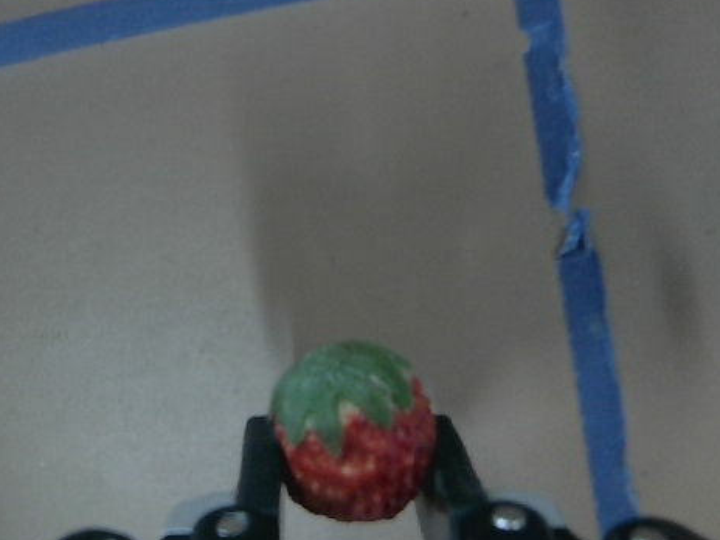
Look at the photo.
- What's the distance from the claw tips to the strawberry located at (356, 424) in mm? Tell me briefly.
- 40mm away.
